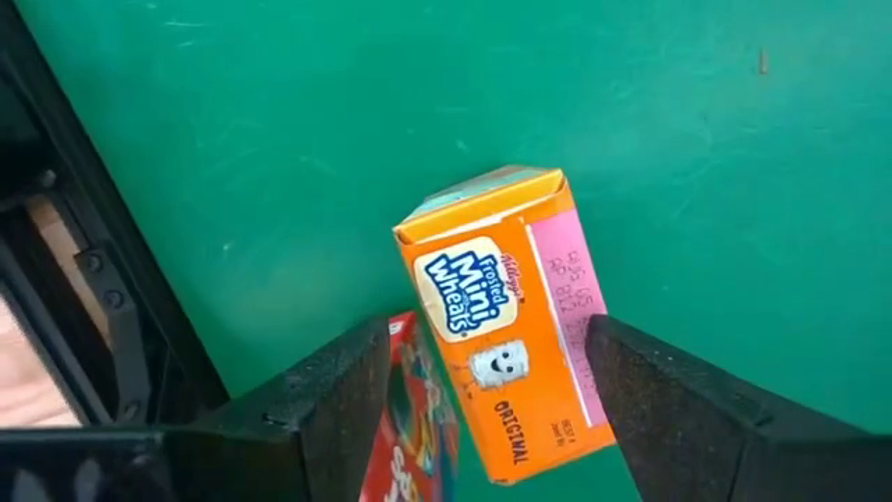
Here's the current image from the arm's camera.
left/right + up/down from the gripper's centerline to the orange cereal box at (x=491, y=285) 0.0 inches left; 0.6 inches up
